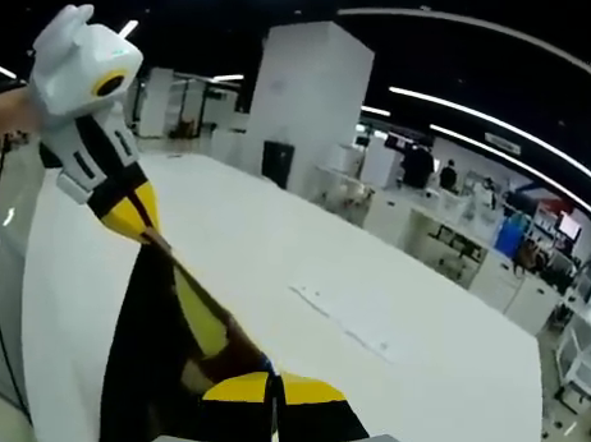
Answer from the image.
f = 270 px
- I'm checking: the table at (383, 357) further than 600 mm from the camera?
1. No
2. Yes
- 1
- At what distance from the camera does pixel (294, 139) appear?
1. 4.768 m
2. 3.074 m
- 2
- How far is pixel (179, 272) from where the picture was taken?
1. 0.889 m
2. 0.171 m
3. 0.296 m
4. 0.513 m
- 2
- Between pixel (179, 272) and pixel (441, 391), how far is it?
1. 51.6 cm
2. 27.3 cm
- 1
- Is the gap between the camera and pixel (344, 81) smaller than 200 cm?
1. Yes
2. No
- 2
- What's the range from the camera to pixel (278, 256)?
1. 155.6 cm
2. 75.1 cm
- 2
